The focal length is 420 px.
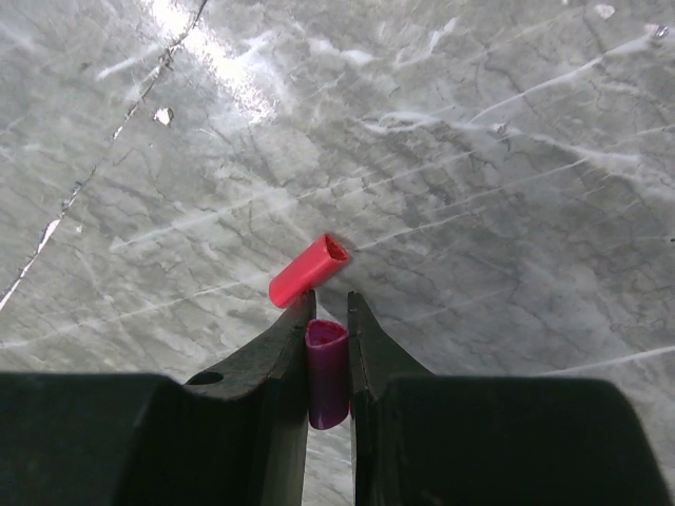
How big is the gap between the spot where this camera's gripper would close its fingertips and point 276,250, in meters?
0.027

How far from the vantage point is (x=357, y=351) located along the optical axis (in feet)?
0.301

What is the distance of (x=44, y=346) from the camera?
0.627ft

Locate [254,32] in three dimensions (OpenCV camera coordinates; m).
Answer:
(-0.026, -0.063, 0.119)

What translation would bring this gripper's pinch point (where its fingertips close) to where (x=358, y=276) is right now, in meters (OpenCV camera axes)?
(0.010, -0.009, 0.002)

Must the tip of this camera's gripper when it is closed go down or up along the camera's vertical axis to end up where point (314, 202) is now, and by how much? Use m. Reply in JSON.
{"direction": "up", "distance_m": 0.035}

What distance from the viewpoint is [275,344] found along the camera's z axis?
9.6cm

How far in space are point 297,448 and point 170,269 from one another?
95 millimetres

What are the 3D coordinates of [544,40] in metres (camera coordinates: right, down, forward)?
(0.054, -0.057, 0.110)

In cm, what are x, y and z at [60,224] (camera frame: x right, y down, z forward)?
(-11.0, -1.0, 15.9)

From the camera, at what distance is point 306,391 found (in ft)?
0.362

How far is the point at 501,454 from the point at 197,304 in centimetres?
15.4

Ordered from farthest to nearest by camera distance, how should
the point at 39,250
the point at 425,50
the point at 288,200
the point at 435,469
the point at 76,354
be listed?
the point at 76,354
the point at 39,250
the point at 288,200
the point at 425,50
the point at 435,469

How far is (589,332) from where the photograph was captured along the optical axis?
14.9cm

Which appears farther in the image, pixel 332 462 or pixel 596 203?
pixel 332 462

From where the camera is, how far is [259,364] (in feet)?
0.275

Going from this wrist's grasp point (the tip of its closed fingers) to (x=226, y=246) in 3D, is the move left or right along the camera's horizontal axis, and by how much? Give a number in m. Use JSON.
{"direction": "left", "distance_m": 0.039}

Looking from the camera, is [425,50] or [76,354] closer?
[425,50]

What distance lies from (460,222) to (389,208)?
0.024 m

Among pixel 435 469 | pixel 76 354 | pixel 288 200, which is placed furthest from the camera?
pixel 76 354

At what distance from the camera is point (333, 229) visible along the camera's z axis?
0.472 feet

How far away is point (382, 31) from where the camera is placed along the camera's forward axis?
0.376 ft

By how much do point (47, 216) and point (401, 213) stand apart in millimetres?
134

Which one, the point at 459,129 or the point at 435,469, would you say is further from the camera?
the point at 459,129

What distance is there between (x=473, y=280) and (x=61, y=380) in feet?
0.430

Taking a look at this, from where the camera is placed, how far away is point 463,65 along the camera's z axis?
0.379ft
